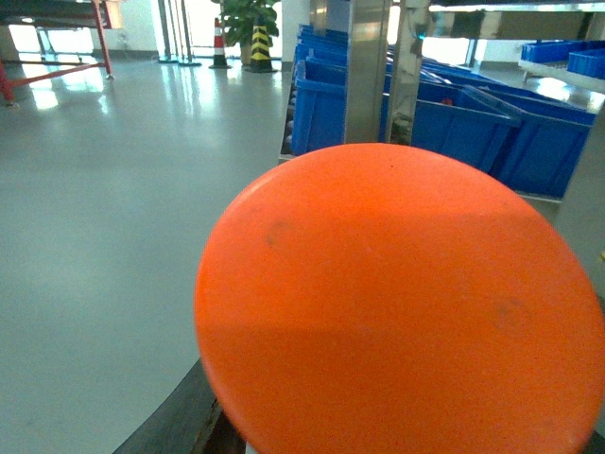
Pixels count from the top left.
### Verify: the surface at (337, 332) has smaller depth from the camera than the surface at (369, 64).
Yes.

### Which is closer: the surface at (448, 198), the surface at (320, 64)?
surface at (448, 198)

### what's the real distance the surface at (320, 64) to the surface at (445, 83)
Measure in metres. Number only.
0.371

